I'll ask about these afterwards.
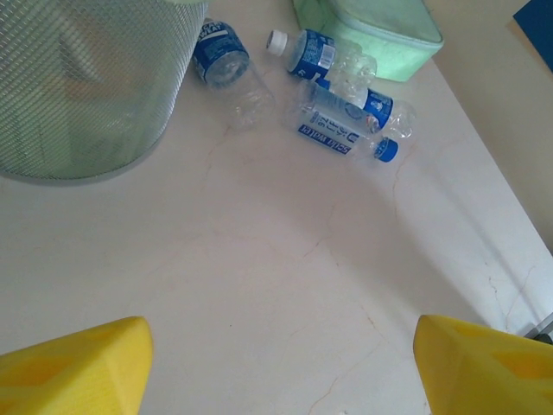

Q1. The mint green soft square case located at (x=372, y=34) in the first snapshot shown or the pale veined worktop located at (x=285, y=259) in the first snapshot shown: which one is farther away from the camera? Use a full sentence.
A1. Of the mint green soft square case located at (x=372, y=34) in the first snapshot shown and the pale veined worktop located at (x=285, y=259) in the first snapshot shown, the camera is farther from the mint green soft square case.

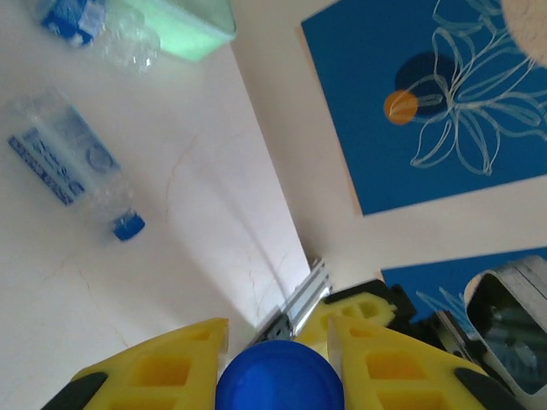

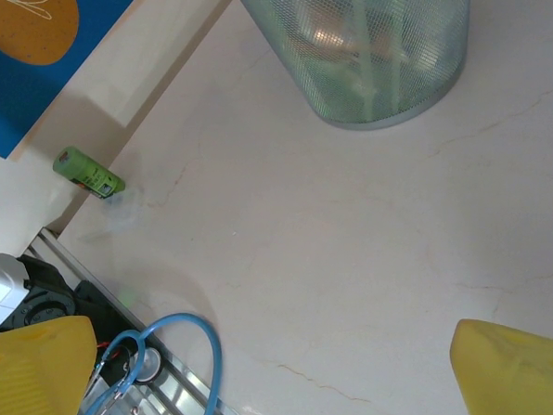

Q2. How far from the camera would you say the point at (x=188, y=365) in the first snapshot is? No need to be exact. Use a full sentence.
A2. The point at (x=188, y=365) in the first snapshot sits 30 cm from the camera.

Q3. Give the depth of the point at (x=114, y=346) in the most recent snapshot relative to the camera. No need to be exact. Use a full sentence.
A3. The z-distance from the camera to the point at (x=114, y=346) in the most recent snapshot is 45 cm.

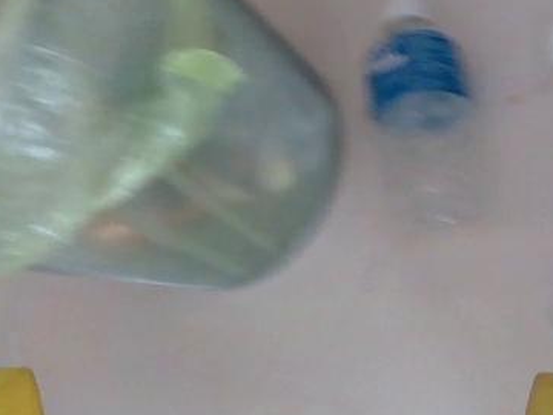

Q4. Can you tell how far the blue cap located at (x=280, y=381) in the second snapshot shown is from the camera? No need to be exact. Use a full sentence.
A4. The blue cap located at (x=280, y=381) in the second snapshot shown lies at roughly 8 cm from the camera.

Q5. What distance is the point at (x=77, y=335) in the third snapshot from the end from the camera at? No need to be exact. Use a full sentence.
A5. The point at (x=77, y=335) in the third snapshot from the end lies at roughly 33 cm from the camera.

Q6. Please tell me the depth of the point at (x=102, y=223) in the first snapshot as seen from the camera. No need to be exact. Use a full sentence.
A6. The point at (x=102, y=223) in the first snapshot lies at roughly 32 cm from the camera.

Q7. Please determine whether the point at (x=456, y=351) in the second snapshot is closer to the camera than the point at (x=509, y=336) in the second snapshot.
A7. no

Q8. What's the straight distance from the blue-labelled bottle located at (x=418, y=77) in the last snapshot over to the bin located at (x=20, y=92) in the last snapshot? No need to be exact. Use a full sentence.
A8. The direct distance between the blue-labelled bottle located at (x=418, y=77) in the last snapshot and the bin located at (x=20, y=92) in the last snapshot works out to 25 cm.

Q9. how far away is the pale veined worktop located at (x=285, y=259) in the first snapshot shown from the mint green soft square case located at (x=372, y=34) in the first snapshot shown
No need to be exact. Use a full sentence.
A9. The 3D distance between the mint green soft square case located at (x=372, y=34) in the first snapshot shown and the pale veined worktop located at (x=285, y=259) in the first snapshot shown comes to 36 cm.

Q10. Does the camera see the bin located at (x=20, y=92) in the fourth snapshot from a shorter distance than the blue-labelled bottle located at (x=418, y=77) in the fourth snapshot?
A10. yes

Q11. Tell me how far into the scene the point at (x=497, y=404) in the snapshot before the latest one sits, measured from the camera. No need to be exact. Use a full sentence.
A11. In camera coordinates, the point at (x=497, y=404) in the snapshot before the latest one has a depth of 8 cm.

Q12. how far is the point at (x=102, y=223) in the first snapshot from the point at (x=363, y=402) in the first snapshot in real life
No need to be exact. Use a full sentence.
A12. The point at (x=363, y=402) in the first snapshot and the point at (x=102, y=223) in the first snapshot sit about 32 cm from each other.

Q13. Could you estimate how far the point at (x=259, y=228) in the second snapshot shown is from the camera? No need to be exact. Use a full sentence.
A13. The distance from the camera to the point at (x=259, y=228) in the second snapshot shown is 63 cm.

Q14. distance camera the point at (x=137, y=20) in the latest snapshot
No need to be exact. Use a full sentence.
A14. The picture puts the point at (x=137, y=20) in the latest snapshot at a depth of 25 cm.

